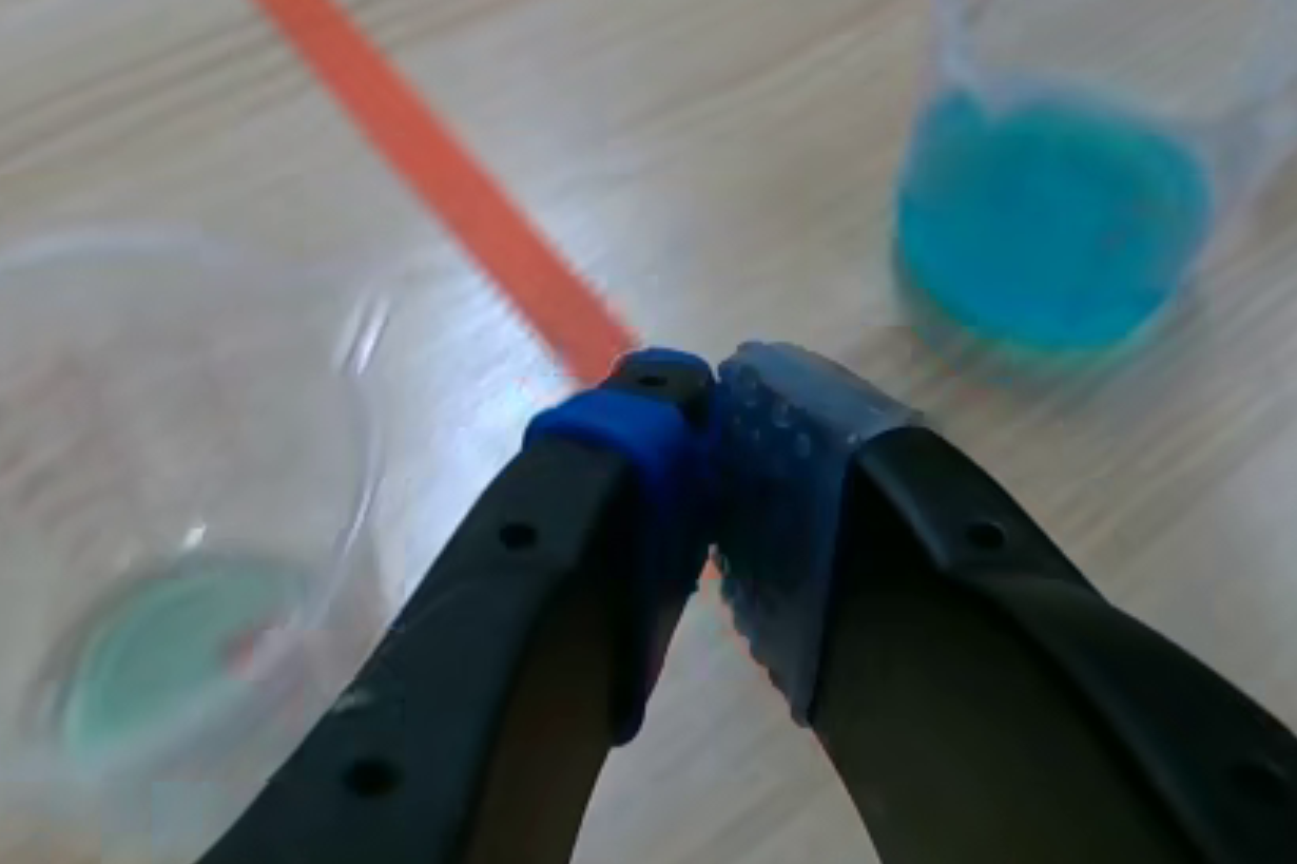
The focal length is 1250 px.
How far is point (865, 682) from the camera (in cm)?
9.6
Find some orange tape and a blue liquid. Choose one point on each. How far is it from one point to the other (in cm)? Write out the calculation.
Orange tape: at (561, 308), depth ≈ 31.5 cm
Blue liquid: at (1054, 216), depth ≈ 27.8 cm
Difference across the image ≈ 11.4 cm
Depth difference = 31.5 − 27.8 = 3.7 cm
Straight-line distance = √(difference across the image² + depth difference²) = √(11.4² + 3.7²) = 12.0 cm
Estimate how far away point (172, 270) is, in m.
0.213
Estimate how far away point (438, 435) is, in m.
0.291
